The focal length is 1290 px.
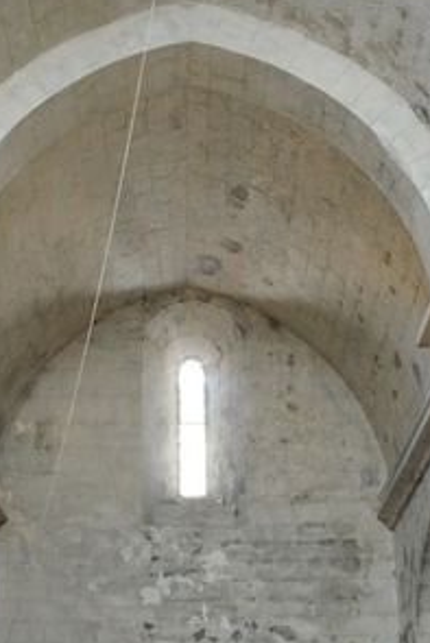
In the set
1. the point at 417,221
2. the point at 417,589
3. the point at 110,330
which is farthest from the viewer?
the point at 110,330

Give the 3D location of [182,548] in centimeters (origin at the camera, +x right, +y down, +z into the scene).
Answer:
(-35, 244, 1377)

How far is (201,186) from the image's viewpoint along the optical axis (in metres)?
12.8

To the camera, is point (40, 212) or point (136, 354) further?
point (136, 354)

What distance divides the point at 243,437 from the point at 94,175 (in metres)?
3.79

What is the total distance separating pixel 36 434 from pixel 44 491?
669mm

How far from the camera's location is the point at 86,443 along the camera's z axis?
14.2 m

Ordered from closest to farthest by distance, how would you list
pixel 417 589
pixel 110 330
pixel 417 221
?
1. pixel 417 221
2. pixel 417 589
3. pixel 110 330

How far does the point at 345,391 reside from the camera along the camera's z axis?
14545 mm

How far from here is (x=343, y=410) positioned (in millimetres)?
14466

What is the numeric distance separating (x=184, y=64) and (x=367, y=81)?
5.21 feet

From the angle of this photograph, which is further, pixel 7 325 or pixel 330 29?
pixel 7 325

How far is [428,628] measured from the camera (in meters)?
12.5

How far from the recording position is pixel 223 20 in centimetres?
1056

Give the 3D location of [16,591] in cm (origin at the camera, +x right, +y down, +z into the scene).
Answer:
(-211, 286, 1346)

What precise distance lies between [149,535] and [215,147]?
432 centimetres

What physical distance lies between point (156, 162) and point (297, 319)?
296 centimetres

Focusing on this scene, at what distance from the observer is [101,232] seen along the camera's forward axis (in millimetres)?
13030

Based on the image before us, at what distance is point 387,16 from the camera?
9.53 meters

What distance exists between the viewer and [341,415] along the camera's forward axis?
14.4 meters

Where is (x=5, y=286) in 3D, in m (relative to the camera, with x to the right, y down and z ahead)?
(-1.94, -0.32, 12.03)

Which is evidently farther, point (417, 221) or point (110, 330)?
point (110, 330)

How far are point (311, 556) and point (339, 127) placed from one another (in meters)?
5.22
